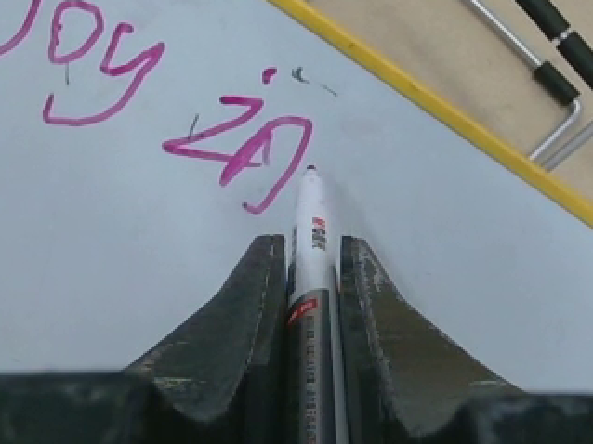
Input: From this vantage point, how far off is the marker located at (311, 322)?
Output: 120 millimeters
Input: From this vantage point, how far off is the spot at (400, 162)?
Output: 226 millimeters
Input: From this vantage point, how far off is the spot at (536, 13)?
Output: 287 millimeters
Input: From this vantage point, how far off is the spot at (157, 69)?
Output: 229 millimeters
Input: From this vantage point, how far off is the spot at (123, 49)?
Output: 229 millimeters
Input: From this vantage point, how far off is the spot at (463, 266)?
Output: 234 millimeters
